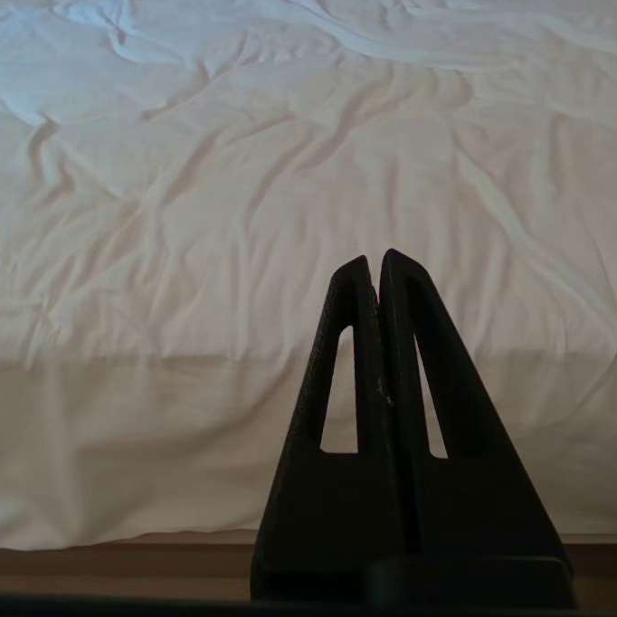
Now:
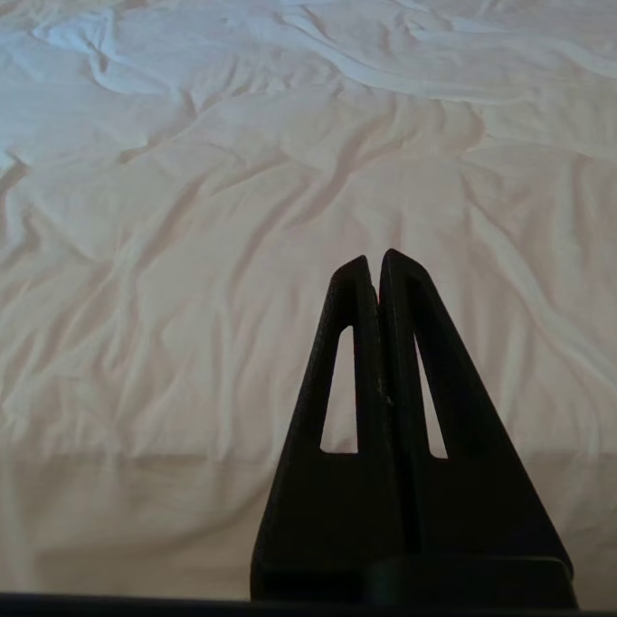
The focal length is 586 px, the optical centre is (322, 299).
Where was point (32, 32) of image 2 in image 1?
[53, 9]
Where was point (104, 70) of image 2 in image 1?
[122, 42]
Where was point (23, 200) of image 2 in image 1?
[56, 150]
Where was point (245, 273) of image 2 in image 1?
[258, 207]
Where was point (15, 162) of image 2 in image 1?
[46, 120]
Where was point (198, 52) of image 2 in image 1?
[209, 26]
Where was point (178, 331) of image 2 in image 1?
[201, 254]
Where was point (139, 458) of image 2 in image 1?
[168, 358]
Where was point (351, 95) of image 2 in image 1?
[352, 64]
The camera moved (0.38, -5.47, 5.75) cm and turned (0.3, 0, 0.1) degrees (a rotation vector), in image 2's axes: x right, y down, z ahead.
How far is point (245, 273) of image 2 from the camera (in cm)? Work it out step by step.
Match in image 1: (258, 207)
Lens distortion: small
Without the rotation = (258, 207) rotated by (-0.3, 0, -0.1) degrees = (258, 210)
Parallax in y = 210 - 273 = -63 px
Pixels from centre = 210 - 299 = -89 px
Depth = (focal length * move down - pixels from centre * move ahead) / parallax = (586 * (-5.47) - (-89) * 5.75) / (-63) = (-3205.42 - (-511.75)) / (-63) = -2693.67 / (-63) = 42.8 cm
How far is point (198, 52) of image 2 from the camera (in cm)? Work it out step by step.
Match in image 1: (209, 26)
Lens distortion: small
Without the rotation = (209, 26) rotated by (-0.3, 0, -0.1) degrees = (209, 30)
Parallax in y = 30 - 52 = -22 px
Pixels from centre = 30 - 299 = -269 px
Depth = (focal length * move down - pixels from centre * move ahead) / parallax = (586 * (-5.47) - (-269) * 5.75) / (-22) = (-3205.42 - (-1546.75)) / (-22) = -1658.67 / (-22) = 75.4 cm
